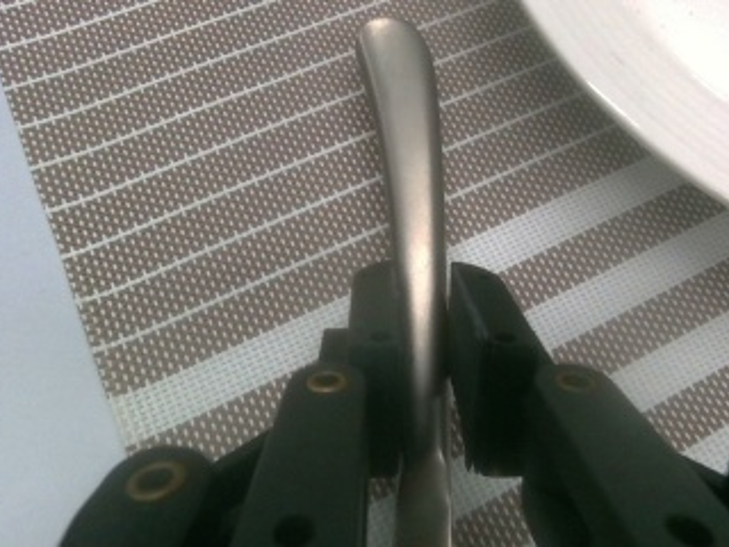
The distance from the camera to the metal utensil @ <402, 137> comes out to 107 millimetres.
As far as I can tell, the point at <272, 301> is 121 millimetres from the camera.
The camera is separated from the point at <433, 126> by 111 millimetres.
